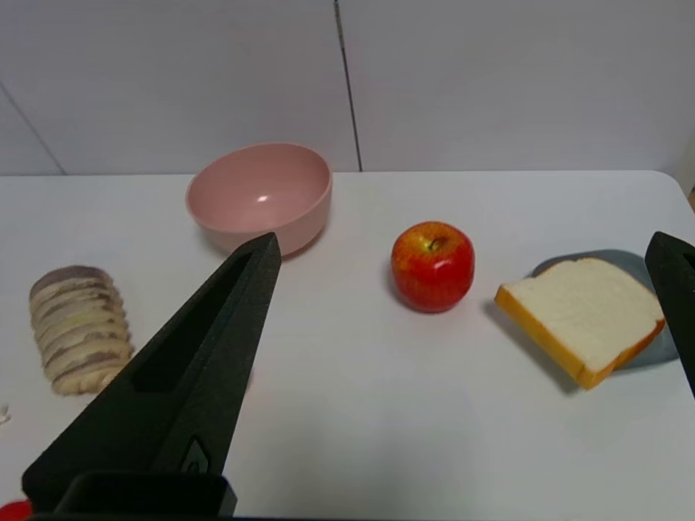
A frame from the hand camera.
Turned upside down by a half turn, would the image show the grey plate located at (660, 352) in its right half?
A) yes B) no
B)
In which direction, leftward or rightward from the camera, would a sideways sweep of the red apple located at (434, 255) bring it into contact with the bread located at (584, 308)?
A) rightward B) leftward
A)
